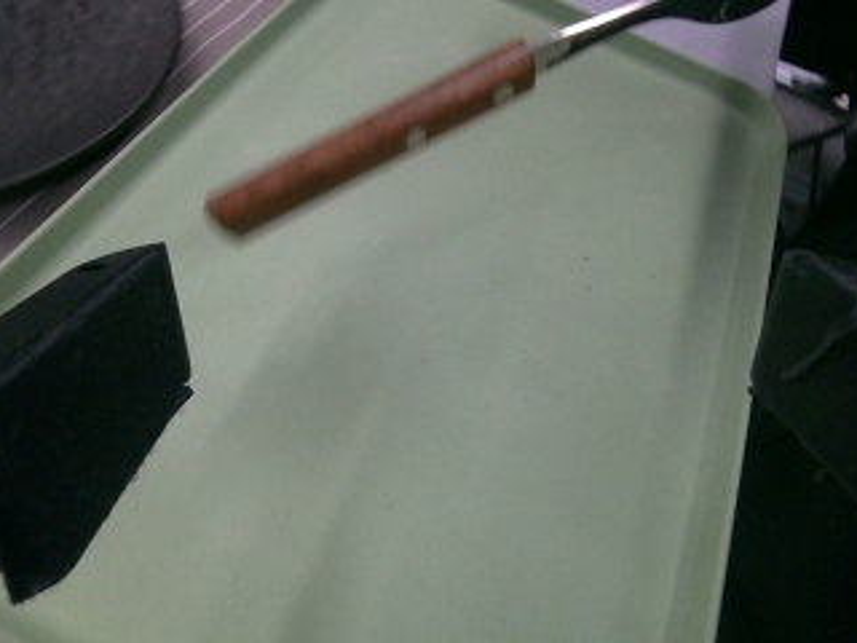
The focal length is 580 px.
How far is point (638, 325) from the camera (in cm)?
24.6
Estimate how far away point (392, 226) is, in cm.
24.9
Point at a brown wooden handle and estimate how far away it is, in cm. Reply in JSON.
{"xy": [483, 84], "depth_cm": 15.2}
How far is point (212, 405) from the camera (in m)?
0.198
